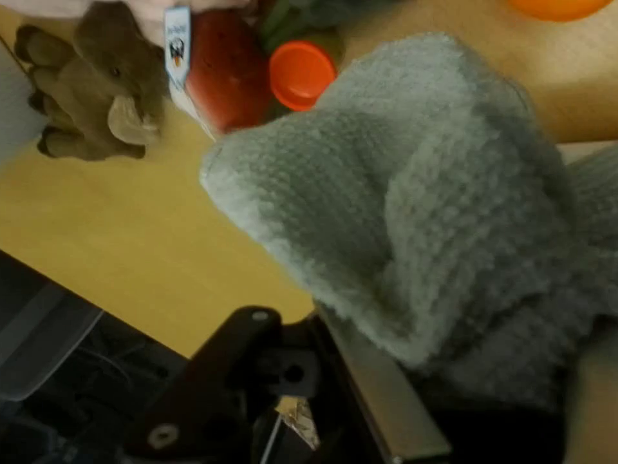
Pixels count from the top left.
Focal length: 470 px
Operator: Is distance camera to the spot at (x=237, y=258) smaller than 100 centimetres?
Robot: Yes.
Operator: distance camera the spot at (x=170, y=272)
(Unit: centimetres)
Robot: The camera is 65 centimetres from the spot at (x=170, y=272).
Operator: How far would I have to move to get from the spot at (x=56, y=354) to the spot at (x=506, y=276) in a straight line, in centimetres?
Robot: Roughly 86 centimetres.
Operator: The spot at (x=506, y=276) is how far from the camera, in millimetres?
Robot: The depth is 97 millimetres.
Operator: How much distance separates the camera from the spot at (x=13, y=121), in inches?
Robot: Roughly 18 inches from the viewpoint.
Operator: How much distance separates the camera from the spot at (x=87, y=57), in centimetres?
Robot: Looks like 34 centimetres.
